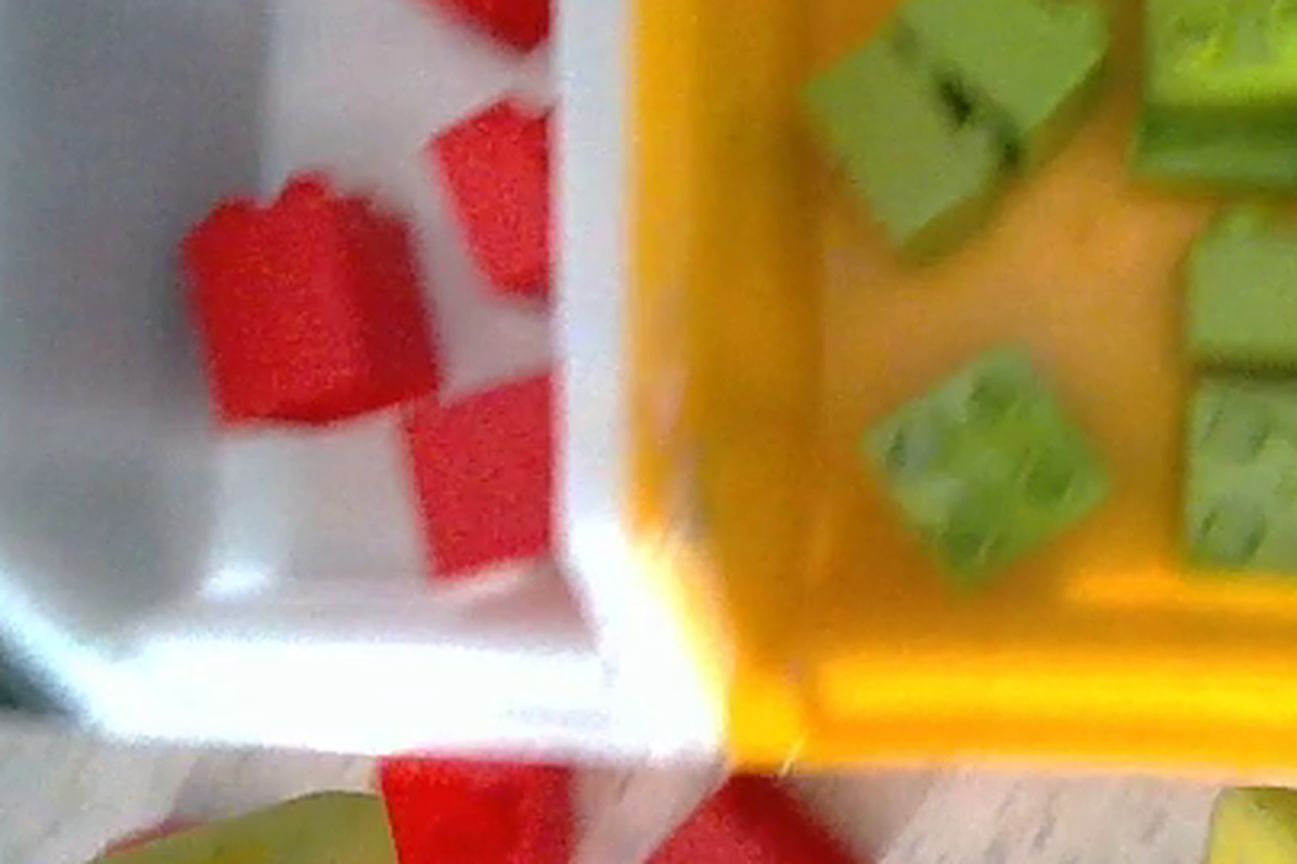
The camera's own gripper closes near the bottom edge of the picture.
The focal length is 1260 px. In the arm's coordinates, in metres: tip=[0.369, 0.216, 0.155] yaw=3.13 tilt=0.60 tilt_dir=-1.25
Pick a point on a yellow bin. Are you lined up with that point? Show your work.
Yellow bin: pixel (1128, 695)
Going straight down, the gripper lands at: (938, 684)
Offset right in the image ≈ 0.028 m
Offset up in the image ≈ -0.001 m
Image right, in the arm's axes = (cos(yaw), sin(yaw)) = (cos(3.13), sin(3.13)) = (-1.000, 0.012)
Image up, in the arm's axes = (-sin(yaw), cos(yaw)) = (-0.012, -1.000)
Move = offset right × image right + offset up × image up = 0.028 × (-1.000, 0.012) + (-0.001) × (-0.012, -1.000) = (-0.028, 0.001) m
New position = tip + move = (0.369, 0.216) + (-0.028, 0.001) = (0.341, 0.217) m
Distance to move = √((-0.028)² + 0.001²) = 0.028 m
Lined up (within 0.02 m)? 0.028 ≥ 0.02, so no
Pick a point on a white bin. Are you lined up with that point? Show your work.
White bin: pixel (261, 624)
Going straight down, the gripper lands at: (938, 684)
Offset right in the image ≈ -0.118 m
Offset up in the image ≈ 0.008 m
Image right, in the arm's axes = (cos(yaw), sin(yaw)) = (cos(3.13), sin(3.13)) = (-1.000, 0.012)
Image up, in the arm's axes = (-sin(yaw), cos(yaw)) = (-0.012, -1.000)
Move = offset right × image right + offset up × image up = -0.118 × (-1.000, 0.012) + 0.008 × (-0.012, -1.000) = (0.118, -0.009) m
New position = tip + move = (0.369, 0.216) + (0.118, -0.009) = (0.487, 0.207) m
Distance to move = √(0.118² + (-0.009)²) = 0.118 m
Lined up (within 0.02 m)? 0.118 ≥ 0.02, so no
